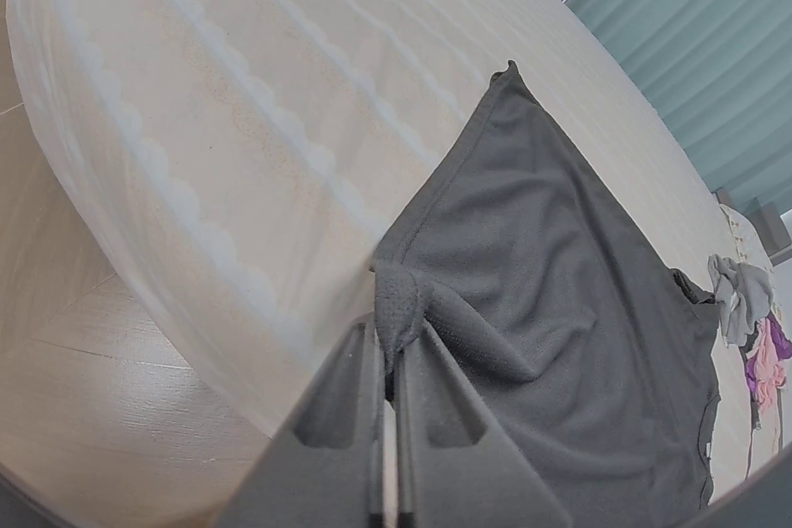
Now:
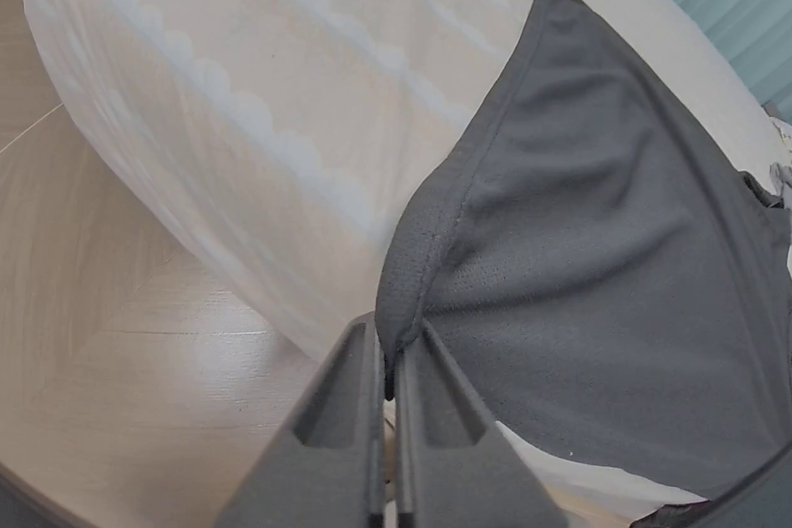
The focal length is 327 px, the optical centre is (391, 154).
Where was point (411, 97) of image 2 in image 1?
[331, 200]
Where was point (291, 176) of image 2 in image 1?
[210, 264]
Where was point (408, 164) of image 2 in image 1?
[314, 266]
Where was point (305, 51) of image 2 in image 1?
[241, 145]
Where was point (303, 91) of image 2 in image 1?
[231, 186]
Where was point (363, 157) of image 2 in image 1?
[274, 256]
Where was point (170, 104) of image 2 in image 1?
[116, 171]
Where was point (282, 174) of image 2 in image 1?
[202, 260]
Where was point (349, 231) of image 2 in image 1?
[254, 320]
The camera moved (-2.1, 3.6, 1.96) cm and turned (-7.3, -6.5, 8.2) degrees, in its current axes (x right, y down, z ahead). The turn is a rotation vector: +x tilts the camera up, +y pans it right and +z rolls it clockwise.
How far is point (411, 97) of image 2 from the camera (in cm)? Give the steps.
Same point in image 1: (331, 200)
Lens distortion: small
With the camera's turn undone = (331, 200) rotated by (7.3, 6.5, -8.2) degrees = (373, 163)
Shift in y = 163 − 97 = 66 px
Pixels from centre = 163 − 154 = 9 px
Depth = (focal length × move down − pixels from centre × move ahead) / shift = (327 × 3.6 − 9 × 1.96) / 66 = (1177.2 − 17.64) / 66 = 1159.56 / 66 = 17.6 cm
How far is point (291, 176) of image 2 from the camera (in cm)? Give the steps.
Same point in image 1: (210, 264)
Lens distortion: too large to triangulate
Depth ≈ 14.0 cm
